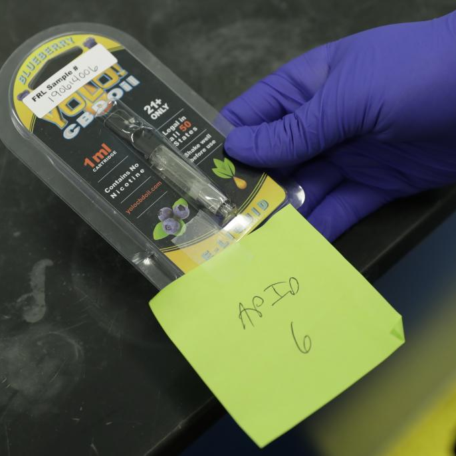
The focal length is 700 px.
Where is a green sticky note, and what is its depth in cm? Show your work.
Position in the image: (278, 326)
Edge pixels: (158, 320), (401, 328)
Span in the image = √((401 - 158)² + (328 - 320)²) = 243 px
True span ≈ 10.1 cm
Depth = focal length · true span / span in the image = 700 · 10.1 / 243 = 29.1 cm
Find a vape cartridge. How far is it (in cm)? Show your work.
Position in the image: (166, 159)
Edge pixels: (106, 107), (232, 215)
Span in the image = √((232 - 106)² + (215 - 107)²) = 166 px
True span ≈ 7.3 cm
Depth = focal length · true span / span in the image = 700 · 7.3 / 166 = 30.8 cm
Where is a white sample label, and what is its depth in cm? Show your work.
Position in the image: (68, 80)
Edge pixels: (29, 108), (109, 51)
Span in the image = √((109 - 29)² + (108 - 51)²) = 98 px
True span ≈ 4.4 cm
Depth = focal length · true span / span in the image = 700 · 4.4 / 98 = 31.4 cm
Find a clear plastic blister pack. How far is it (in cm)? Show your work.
Position in the image: (129, 148)
Edge pixels: (14, 52), (238, 238)
Span in the image = √((238 - 14)² + (238 - 52)²) = 291 px
True span ≈ 13.0 cm
Depth = focal length · true span / span in the image = 700 · 13.0 / 291 = 31.3 cm
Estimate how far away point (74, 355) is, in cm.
32.0
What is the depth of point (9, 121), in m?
0.316
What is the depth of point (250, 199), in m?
0.317
